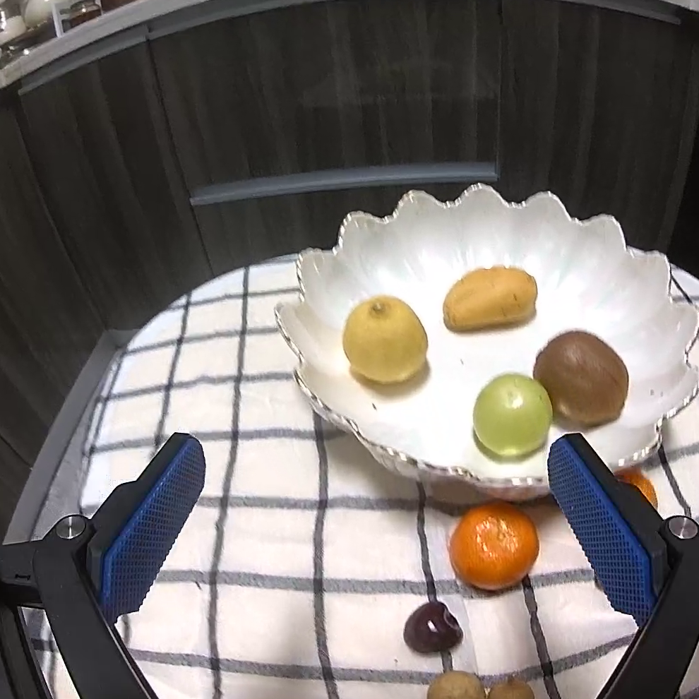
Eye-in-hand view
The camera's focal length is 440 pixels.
On which side should I place a label so it stays clear of the tangerine at x=493, y=547, left or right?
Left

Coming at the tangerine at x=493, y=547 from the side opposite the small round tan fruit at x=383, y=334: is that the left or right in the camera image?
Right

Is the white bowl at x=599, y=286 closer to the image's left edge than to its right edge?
No

